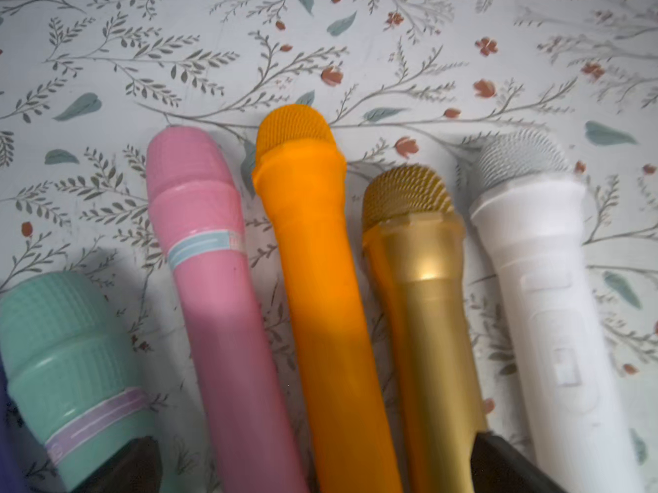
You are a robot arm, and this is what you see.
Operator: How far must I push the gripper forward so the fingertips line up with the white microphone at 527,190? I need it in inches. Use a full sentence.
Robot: Along the gripper's pointing direction, the white microphone at 527,190 lies ahead of the fingertips by 3.5 in.
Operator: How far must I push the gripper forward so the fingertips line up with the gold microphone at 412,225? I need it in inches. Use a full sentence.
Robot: Along the gripper's pointing direction, the gold microphone at 412,225 lies ahead of the fingertips by 2.9 in.
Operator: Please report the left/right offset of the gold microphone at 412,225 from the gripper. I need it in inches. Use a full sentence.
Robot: I need to move sideways to line up with the gold microphone at 412,225, and the move is 1.7 in to the right.
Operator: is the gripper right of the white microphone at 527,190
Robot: No
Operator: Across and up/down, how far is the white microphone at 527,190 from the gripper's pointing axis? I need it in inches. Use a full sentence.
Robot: To line the gripper up with the white microphone at 527,190 in its own frame, it should move 3.9 in to the right and 1.9 in up.
